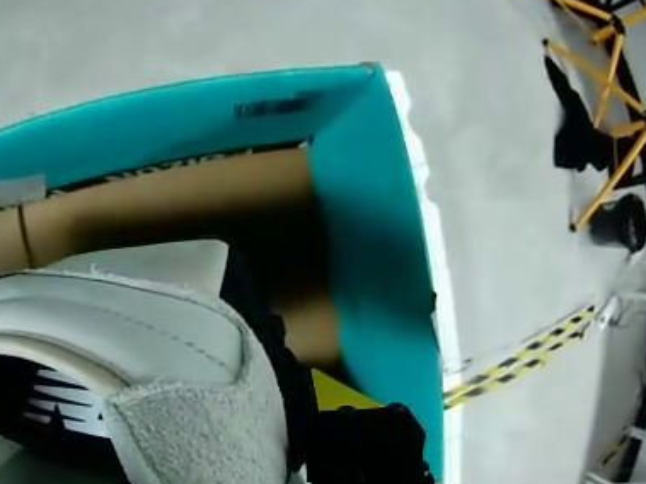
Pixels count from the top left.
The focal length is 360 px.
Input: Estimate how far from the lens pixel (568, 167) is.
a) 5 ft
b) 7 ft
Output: a)
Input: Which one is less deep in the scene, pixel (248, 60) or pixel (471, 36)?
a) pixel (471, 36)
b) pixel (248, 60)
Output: b)
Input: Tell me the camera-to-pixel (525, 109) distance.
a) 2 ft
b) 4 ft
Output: b)
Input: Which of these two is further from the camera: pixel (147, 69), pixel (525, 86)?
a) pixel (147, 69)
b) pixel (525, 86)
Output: b)
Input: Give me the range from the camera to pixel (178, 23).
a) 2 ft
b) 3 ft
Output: b)
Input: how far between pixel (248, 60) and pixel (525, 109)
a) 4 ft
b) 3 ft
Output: a)
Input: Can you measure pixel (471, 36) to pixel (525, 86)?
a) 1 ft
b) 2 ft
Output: a)
